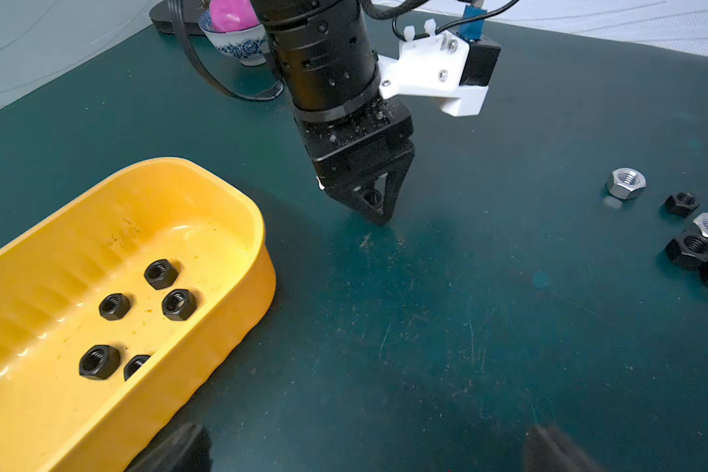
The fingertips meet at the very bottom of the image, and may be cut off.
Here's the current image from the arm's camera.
In the left-right direction, the shallow yellow plastic storage box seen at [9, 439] is displaced from the claw by 9.2 in left.
Measured against the claw, the silver nut seen at [624, 183] lies right.
In the gripper's forward direction, the gap from the tips to the silver nut seen at [624, 183] measures 9.0 in.
The shallow yellow plastic storage box has a depth from the camera of 8.7 in.
